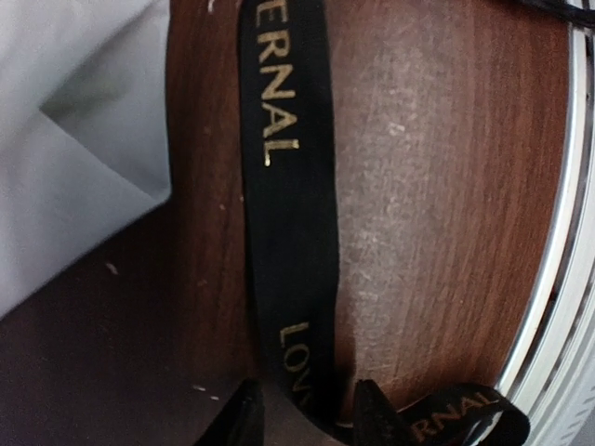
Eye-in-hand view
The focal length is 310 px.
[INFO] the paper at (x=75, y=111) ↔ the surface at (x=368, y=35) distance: 9 centimetres
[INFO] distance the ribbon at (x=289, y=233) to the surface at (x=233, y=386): 6 centimetres
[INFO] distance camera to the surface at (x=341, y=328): 10 centimetres
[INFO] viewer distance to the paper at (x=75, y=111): 7 centimetres
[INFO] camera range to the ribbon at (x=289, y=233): 9 centimetres
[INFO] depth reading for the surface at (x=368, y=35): 8 centimetres
